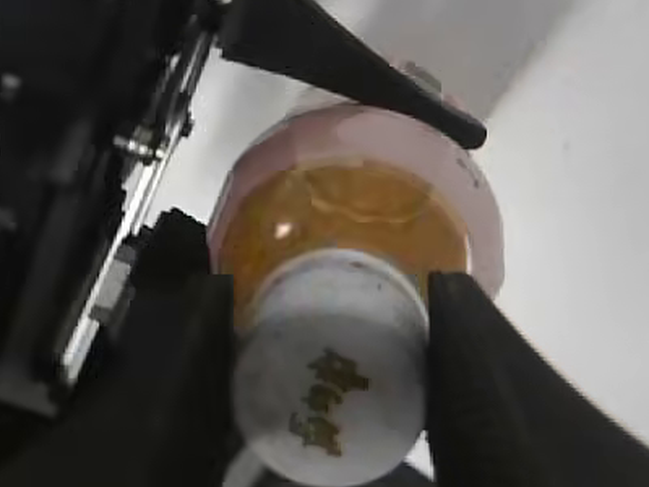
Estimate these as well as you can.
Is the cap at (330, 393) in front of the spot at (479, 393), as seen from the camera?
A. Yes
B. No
B
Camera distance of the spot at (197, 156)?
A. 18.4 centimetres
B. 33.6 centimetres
B
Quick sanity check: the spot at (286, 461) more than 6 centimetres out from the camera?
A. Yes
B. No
A
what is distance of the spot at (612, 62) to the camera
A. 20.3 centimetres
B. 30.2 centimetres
B
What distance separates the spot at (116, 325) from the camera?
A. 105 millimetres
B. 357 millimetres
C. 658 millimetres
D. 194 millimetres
D
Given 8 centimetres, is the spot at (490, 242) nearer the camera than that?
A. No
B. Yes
A
